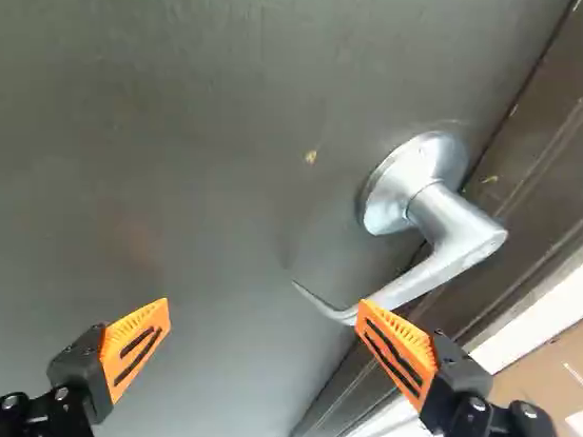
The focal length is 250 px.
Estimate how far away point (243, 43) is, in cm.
10.7
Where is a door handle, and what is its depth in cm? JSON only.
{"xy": [409, 193], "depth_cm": 17.9}
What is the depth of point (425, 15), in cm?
12.0
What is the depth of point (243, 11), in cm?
10.0
